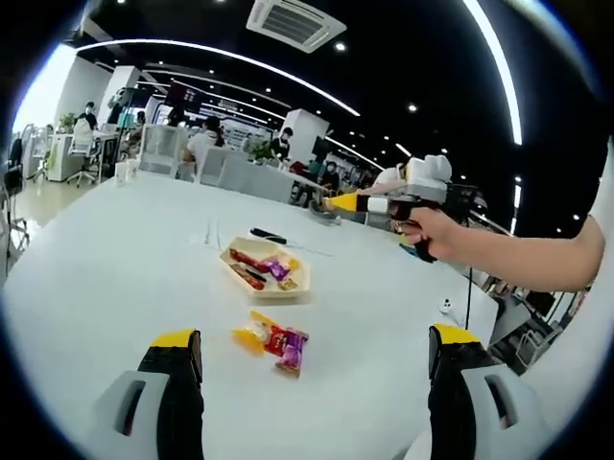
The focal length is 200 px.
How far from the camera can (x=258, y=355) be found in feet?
0.811

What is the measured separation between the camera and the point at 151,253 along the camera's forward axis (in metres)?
0.323

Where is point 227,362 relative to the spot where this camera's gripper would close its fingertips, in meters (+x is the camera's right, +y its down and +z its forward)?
(-0.108, 0.117, 0.090)

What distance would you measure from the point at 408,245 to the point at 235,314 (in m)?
1.469

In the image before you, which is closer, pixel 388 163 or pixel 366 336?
pixel 366 336

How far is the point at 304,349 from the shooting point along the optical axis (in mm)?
291

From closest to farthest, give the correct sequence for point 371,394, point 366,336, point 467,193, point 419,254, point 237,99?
point 371,394 → point 419,254 → point 366,336 → point 467,193 → point 237,99

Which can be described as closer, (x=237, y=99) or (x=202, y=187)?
(x=202, y=187)

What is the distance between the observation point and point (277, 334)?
27.9 cm

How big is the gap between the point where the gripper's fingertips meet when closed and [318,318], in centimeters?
27.5

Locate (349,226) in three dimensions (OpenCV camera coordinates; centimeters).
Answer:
(24.8, -6.2, 131.3)

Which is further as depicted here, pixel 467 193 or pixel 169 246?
pixel 467 193

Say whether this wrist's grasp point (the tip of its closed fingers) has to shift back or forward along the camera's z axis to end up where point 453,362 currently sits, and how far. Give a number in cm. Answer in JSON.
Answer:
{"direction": "back", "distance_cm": 6.5}

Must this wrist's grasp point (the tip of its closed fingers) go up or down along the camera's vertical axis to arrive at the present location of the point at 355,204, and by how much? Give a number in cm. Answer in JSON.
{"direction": "up", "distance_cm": 9.9}

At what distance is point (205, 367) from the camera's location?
0.627 ft

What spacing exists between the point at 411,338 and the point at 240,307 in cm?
39.3

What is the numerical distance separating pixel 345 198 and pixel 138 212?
1.856 ft

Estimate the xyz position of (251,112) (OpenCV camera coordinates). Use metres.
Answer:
(-1.820, -3.756, 5.166)

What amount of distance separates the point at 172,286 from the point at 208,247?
172 millimetres

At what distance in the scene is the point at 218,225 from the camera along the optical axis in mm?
577

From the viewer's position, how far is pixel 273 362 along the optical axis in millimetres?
246

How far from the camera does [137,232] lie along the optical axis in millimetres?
352

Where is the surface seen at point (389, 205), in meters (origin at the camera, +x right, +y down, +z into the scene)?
(0.115, -0.045, 0.282)

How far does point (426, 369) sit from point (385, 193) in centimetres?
37.4

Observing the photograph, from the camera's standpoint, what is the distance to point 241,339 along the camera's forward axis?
25.4cm

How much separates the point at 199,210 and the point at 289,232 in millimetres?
342

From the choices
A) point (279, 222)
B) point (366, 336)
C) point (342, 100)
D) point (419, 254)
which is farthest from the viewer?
point (342, 100)
